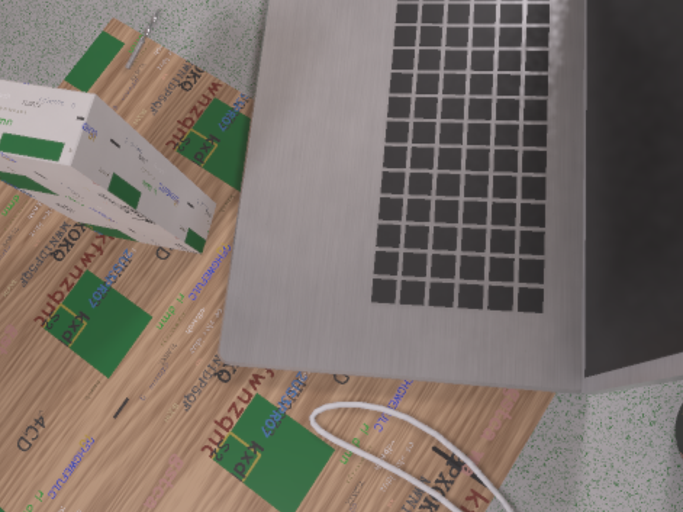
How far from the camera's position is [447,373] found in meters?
0.46

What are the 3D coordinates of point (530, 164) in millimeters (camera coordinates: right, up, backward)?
(128, 62, -482)

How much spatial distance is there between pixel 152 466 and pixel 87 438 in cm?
5.1

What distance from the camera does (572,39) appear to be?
0.50 meters

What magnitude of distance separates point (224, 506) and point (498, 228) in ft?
0.83

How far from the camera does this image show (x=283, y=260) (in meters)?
0.50

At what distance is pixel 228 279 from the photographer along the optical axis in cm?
50.3

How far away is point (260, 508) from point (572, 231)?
0.884ft

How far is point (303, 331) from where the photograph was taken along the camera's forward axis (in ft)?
1.58

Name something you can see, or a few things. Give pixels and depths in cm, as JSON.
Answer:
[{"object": "laptop", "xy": [518, 132], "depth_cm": 48.9}, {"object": "box", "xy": [73, 160], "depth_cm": 35.1}]

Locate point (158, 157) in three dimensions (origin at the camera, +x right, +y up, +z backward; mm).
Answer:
(-109, 59, -432)

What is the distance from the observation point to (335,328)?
480mm

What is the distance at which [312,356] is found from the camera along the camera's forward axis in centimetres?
47.8

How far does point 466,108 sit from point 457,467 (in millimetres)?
241

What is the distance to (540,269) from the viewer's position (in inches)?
18.30
